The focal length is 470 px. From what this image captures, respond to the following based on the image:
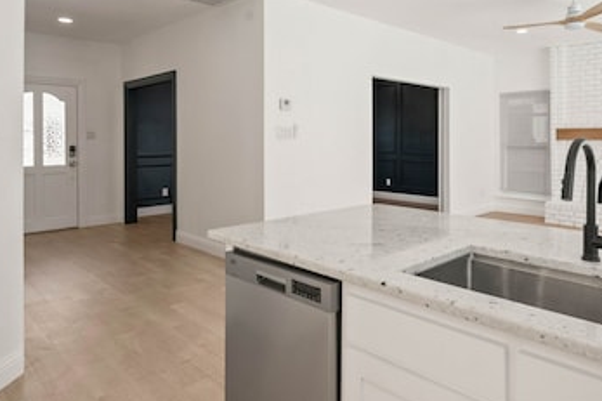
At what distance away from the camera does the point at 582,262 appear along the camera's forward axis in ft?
4.56

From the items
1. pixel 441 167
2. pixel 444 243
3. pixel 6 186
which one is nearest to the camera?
pixel 444 243

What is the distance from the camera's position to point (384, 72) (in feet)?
18.4

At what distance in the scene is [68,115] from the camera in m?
6.75

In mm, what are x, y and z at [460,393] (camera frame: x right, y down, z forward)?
(395, 462, 1177)

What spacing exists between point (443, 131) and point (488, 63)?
1631 millimetres

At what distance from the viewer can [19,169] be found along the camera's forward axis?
281 cm

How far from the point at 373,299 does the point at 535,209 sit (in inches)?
272

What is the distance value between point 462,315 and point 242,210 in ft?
12.8

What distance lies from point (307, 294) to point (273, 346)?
27 cm

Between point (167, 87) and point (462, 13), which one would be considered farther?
point (167, 87)

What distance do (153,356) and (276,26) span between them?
299cm

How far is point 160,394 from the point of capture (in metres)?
2.67

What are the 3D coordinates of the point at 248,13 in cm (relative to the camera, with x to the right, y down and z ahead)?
(-49, -185, 456)

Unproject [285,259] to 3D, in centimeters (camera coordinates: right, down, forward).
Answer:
(-4, 18, 162)

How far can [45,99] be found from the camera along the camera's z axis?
6.55 m

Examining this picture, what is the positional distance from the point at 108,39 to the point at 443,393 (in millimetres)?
6760

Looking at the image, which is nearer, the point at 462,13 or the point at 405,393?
the point at 405,393

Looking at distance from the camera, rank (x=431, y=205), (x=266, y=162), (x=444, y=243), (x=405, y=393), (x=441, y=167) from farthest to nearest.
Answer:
(x=431, y=205) > (x=441, y=167) > (x=266, y=162) > (x=444, y=243) > (x=405, y=393)

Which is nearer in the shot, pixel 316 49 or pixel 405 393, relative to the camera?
pixel 405 393

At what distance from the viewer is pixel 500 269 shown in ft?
5.27

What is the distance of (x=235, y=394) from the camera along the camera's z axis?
1936mm

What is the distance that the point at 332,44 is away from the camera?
5.00 meters
